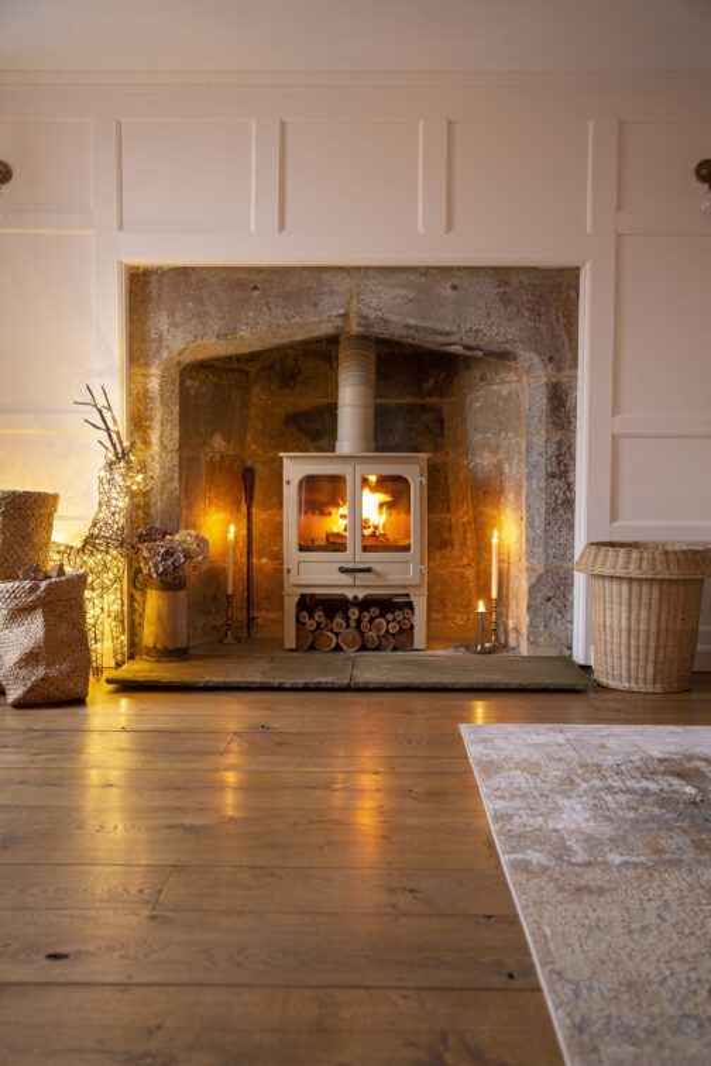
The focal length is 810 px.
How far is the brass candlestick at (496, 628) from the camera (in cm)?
411.7
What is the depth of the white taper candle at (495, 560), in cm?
396.1
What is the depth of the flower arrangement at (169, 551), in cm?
358.2
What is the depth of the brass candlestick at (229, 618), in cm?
407.0
